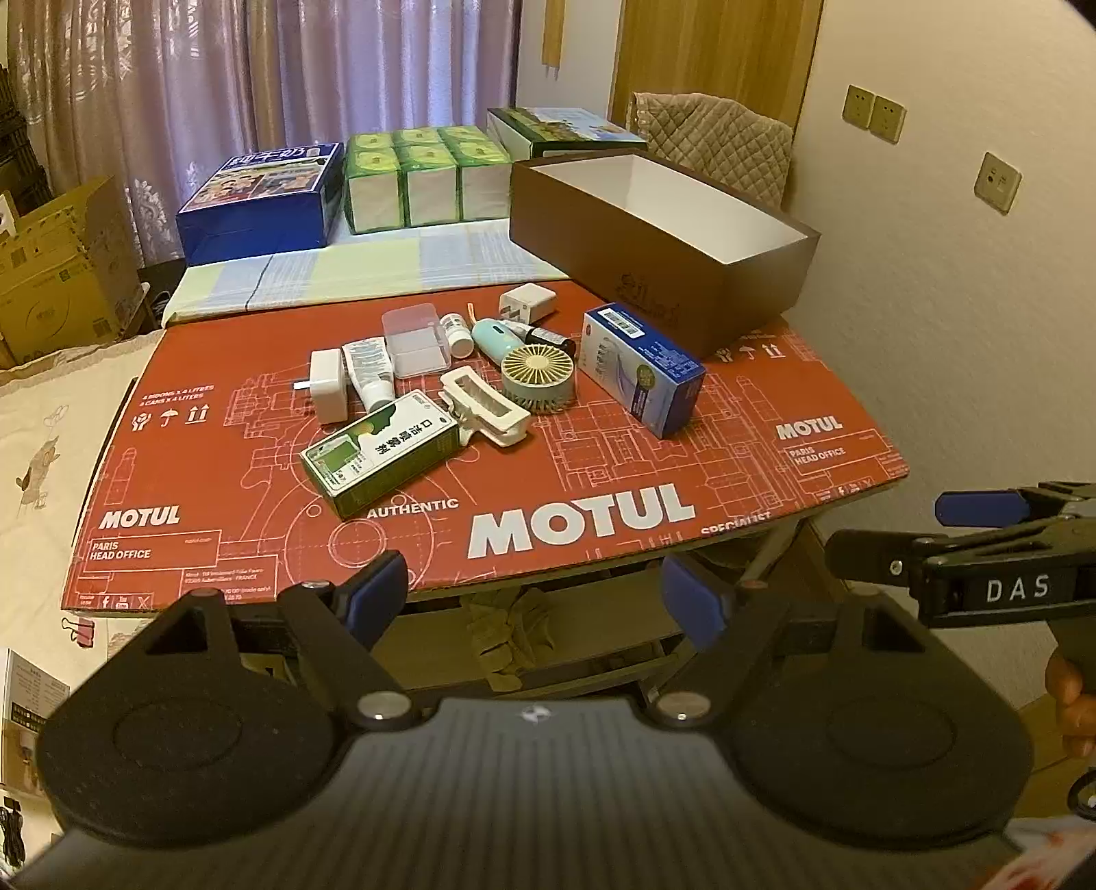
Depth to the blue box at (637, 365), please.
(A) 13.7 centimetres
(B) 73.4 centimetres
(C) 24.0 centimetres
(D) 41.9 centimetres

D

